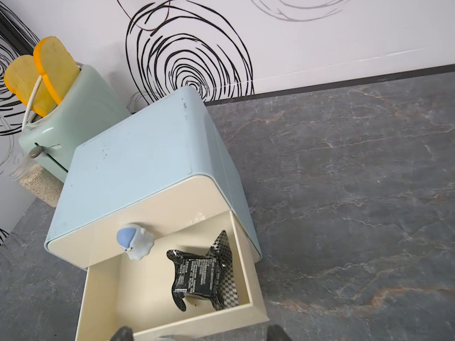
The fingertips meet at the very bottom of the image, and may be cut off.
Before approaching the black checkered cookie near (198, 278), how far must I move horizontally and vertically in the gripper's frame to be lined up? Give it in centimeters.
0.3 cm left, 8.8 cm down
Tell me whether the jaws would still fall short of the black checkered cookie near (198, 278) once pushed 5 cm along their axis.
Yes
